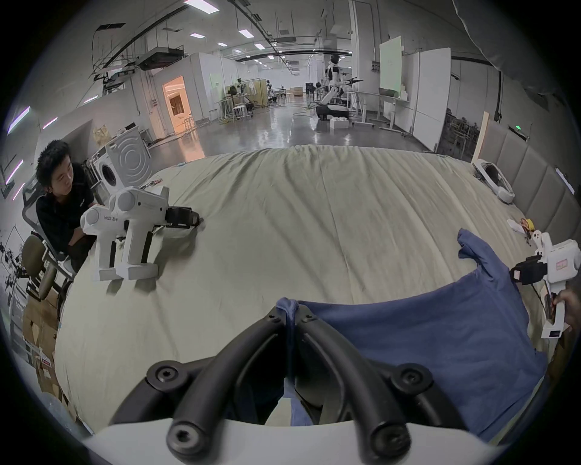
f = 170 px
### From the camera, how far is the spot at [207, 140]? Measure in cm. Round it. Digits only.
318

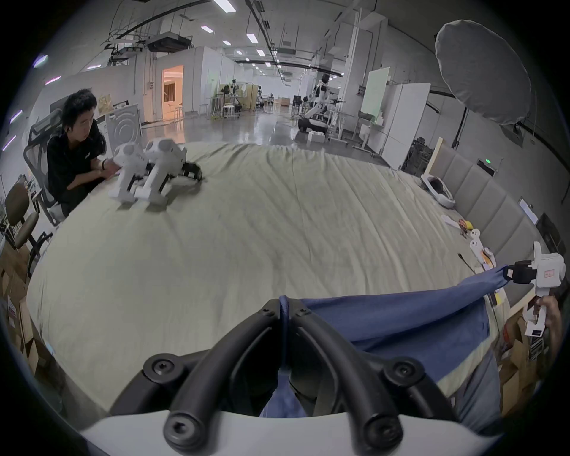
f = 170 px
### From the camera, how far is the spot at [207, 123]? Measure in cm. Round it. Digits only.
375

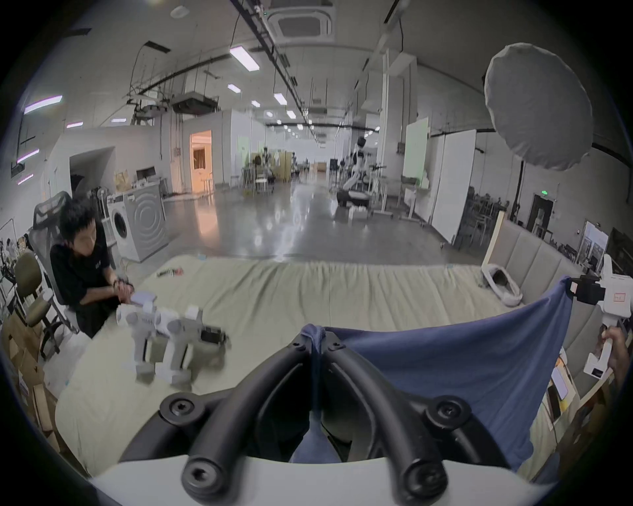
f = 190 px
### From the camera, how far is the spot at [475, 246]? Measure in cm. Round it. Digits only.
259

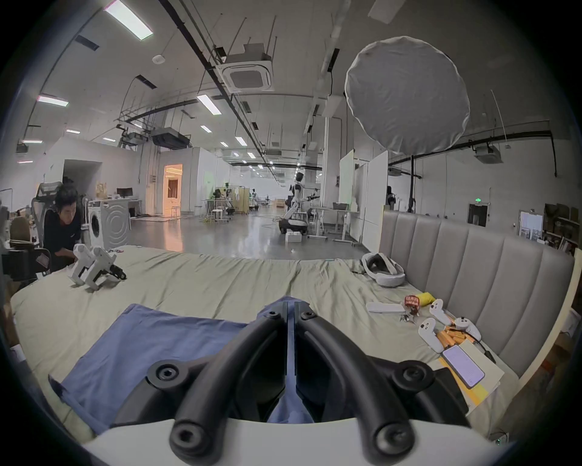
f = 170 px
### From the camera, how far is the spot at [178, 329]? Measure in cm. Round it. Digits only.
37

